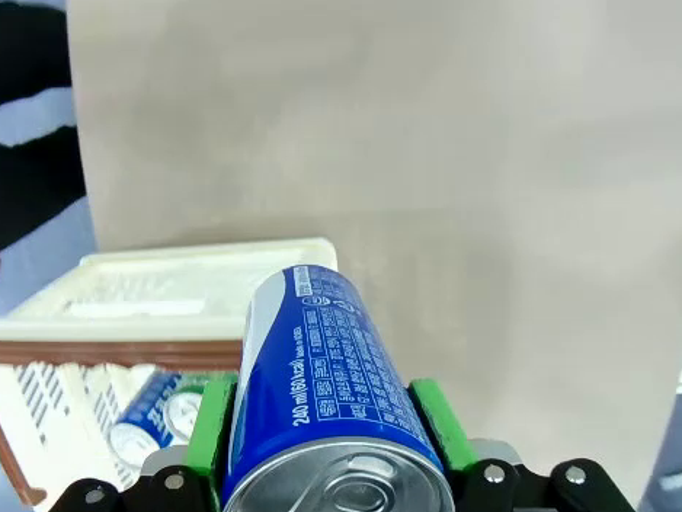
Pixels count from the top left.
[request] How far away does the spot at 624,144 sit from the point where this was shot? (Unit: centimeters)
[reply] Roughly 40.8 centimeters from the viewpoint.
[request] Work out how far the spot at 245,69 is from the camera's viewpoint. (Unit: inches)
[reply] It's 16.4 inches away.
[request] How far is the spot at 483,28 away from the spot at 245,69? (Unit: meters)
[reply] approx 0.199 meters
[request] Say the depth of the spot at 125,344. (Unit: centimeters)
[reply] Looks like 27.9 centimeters.
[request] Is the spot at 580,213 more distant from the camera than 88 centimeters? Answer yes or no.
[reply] no
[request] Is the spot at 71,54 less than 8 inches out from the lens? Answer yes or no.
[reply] no
